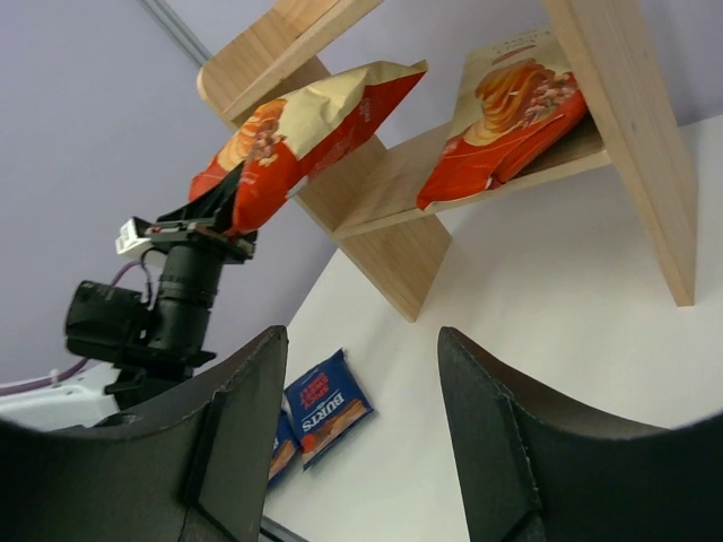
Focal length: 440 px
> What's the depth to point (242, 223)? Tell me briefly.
Somewhere near 40.7 cm.
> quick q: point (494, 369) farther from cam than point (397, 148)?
no
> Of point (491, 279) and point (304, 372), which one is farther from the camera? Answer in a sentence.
Point (304, 372) is further away.
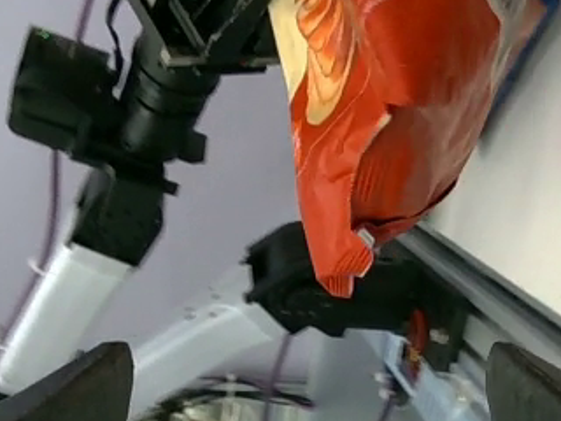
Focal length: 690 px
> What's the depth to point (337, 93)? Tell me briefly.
Somewhere near 29.6 cm.
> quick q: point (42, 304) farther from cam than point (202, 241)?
no
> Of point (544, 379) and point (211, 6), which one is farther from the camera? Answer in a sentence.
Point (211, 6) is further away.
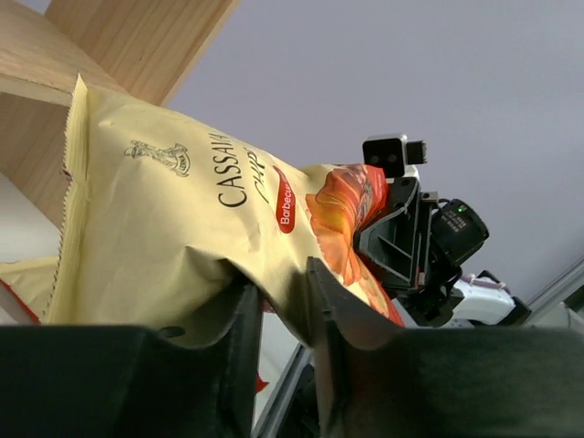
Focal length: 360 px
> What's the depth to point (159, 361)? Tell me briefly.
Somewhere near 4.2 cm.
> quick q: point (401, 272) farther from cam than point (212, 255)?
yes
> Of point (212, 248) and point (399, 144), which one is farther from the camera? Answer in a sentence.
Point (399, 144) is further away.
